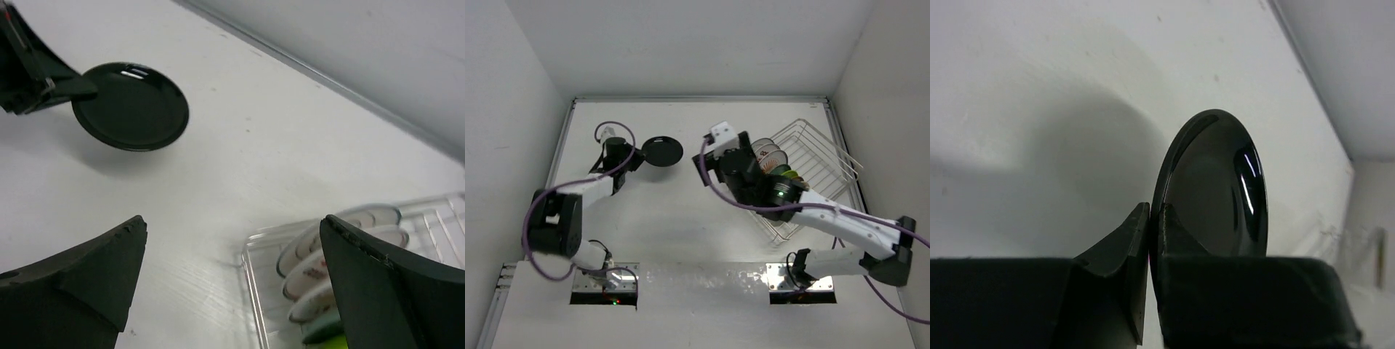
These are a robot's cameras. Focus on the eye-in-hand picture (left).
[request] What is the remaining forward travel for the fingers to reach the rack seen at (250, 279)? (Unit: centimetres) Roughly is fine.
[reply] 9 centimetres
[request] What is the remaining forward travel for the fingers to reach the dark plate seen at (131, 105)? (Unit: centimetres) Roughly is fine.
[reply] 26 centimetres
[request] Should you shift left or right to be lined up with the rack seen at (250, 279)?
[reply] right
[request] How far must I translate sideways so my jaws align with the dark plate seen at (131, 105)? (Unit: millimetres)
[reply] 144 millimetres to the left
